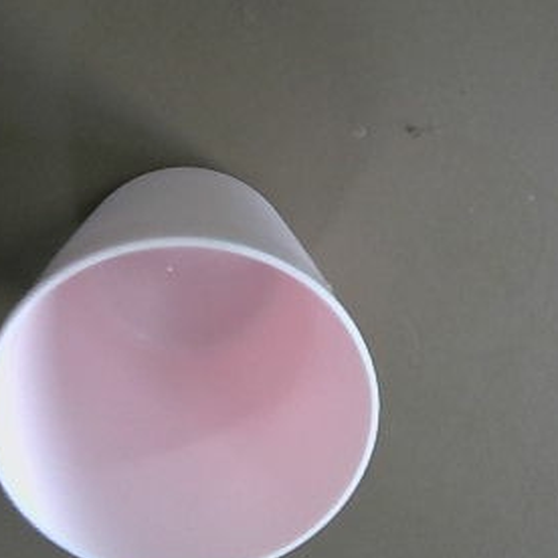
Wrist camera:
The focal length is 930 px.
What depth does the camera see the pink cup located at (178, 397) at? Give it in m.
Roughly 0.251 m.

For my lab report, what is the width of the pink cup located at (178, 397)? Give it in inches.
The pink cup located at (178, 397): about 3.1 in.

